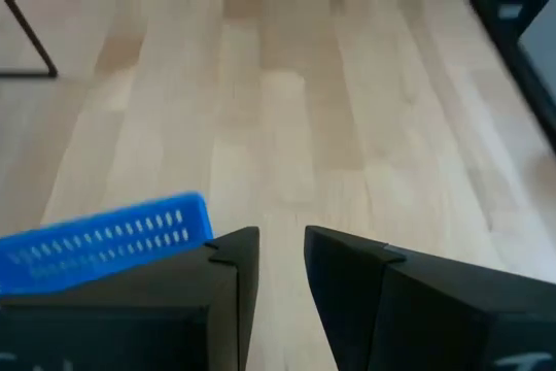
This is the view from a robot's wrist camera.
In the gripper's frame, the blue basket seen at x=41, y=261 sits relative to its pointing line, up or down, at 0.068 meters down.
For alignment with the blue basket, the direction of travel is left.
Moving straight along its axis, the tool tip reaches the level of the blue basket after 0.098 meters.
